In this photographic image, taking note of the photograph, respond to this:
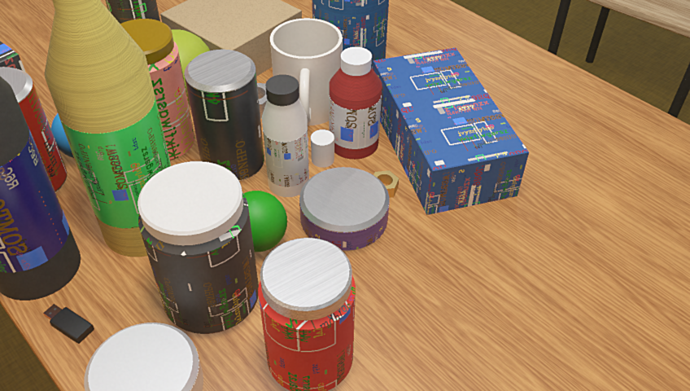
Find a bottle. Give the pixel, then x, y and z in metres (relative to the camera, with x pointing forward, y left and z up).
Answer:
(285, 137), at (0.638, 0.055, 0.054)

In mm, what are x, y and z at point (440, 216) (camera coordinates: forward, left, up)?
(679, -94, -20)

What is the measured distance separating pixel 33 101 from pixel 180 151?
0.15 metres

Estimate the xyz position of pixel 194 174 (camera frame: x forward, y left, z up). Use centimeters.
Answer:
(53.1, 11.6, 1.6)

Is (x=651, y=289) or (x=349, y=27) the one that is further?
(x=349, y=27)

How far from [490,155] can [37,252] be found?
0.41 meters

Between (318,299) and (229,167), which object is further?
(229,167)

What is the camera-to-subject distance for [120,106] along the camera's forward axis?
0.52 m

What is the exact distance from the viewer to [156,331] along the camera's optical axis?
542mm

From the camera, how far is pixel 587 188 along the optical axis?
708 millimetres

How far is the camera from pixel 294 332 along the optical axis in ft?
1.57

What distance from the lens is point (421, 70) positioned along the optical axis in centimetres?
74.5

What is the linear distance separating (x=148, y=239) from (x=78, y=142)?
10.5cm

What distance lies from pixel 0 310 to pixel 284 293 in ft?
4.76

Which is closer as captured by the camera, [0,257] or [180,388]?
[180,388]

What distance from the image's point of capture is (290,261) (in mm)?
489

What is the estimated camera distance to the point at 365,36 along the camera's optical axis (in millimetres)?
766

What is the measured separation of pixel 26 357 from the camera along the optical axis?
5.179 feet
